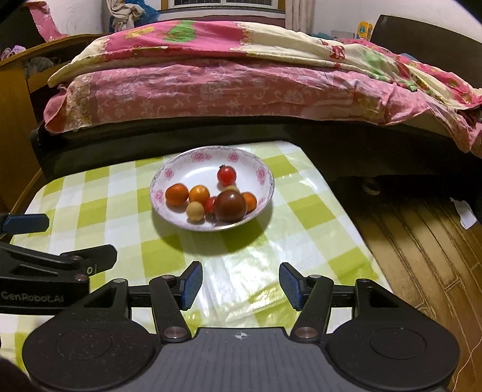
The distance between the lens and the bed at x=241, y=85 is 14.0 in.
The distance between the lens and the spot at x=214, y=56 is 13.3 in.
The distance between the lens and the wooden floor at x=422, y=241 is 24.0 in.
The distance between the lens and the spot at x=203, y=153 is 14.5 in.
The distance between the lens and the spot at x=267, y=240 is 11.2 in.
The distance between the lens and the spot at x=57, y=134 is 12.5 in.
